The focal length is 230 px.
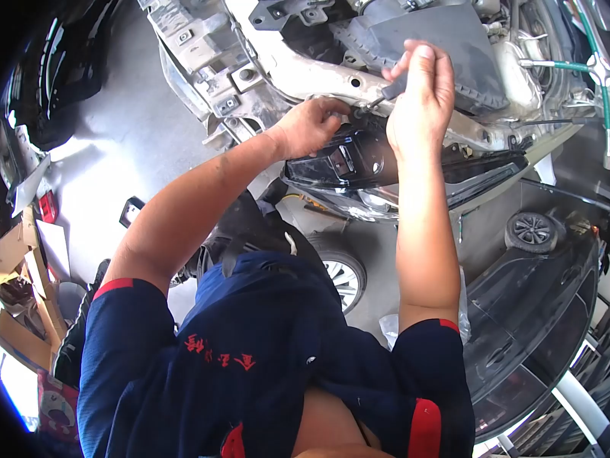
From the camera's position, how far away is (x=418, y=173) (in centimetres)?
23.7

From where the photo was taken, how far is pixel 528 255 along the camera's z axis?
1355 mm

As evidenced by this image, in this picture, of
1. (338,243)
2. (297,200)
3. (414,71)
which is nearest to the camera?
(414,71)

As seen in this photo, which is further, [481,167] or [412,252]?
[481,167]

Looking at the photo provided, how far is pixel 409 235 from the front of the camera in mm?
279

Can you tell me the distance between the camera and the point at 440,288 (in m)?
0.276

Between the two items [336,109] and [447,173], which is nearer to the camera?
[336,109]

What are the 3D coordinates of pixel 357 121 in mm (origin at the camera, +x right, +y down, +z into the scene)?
(88, -189, 373)

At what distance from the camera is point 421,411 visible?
13.1 cm

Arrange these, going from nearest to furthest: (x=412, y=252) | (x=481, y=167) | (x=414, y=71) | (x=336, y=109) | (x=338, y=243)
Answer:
(x=414, y=71), (x=412, y=252), (x=336, y=109), (x=481, y=167), (x=338, y=243)

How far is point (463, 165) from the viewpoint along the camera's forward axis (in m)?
0.390

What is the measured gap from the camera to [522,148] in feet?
1.186

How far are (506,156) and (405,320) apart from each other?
0.442 metres

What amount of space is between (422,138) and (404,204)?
9.5cm

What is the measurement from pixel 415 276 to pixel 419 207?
0.096 meters

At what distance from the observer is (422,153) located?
217 millimetres

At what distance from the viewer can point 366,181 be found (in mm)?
421

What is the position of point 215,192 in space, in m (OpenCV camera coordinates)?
(-0.109, -0.044, 0.268)

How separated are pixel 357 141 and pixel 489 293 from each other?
184.8 cm

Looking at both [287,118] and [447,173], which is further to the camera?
[447,173]

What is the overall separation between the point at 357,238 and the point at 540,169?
8.451 ft

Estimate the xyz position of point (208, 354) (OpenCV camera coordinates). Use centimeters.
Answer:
(-8.6, 10.6, 16.9)

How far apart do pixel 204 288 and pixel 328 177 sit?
35.0 centimetres
